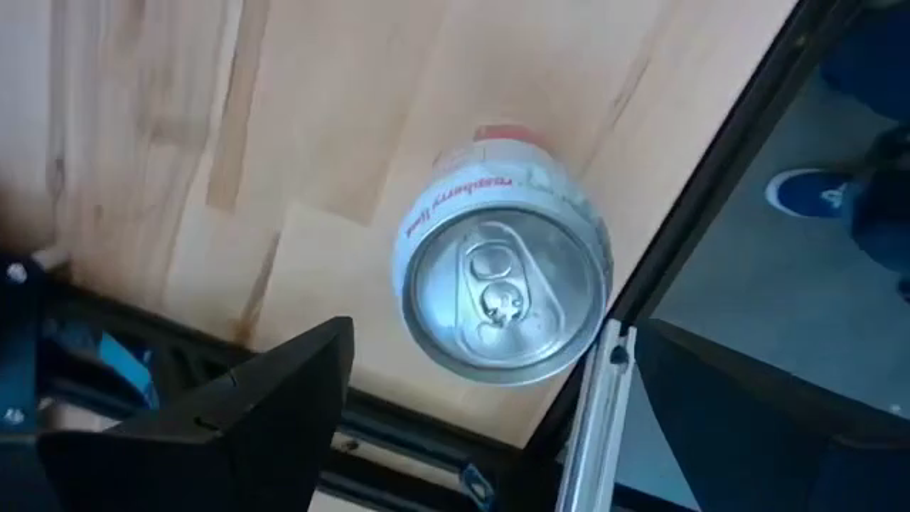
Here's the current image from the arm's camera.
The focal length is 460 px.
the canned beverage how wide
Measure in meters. 0.061 m
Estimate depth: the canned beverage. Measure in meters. 0.119 m
